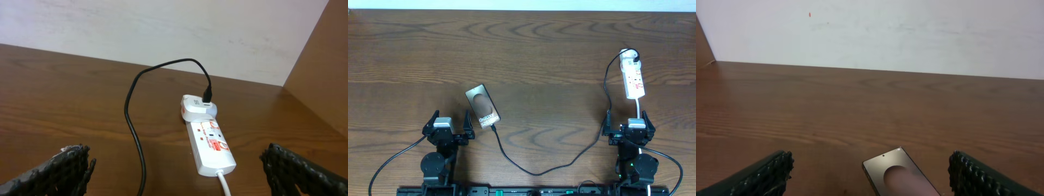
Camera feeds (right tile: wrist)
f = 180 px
Which direction, up or down in its own view, must the hand go to point right at the phone at (902, 175)?
Options: down | up
Answer: down
Forward distance along the tool axis, fingertips to the phone at (902, 175)?
Options: 22.3 cm | 11.3 cm
Answer: 11.3 cm
If the gripper were to line up with the phone at (902, 175), would it shift left or right?
Options: right | left
Answer: right
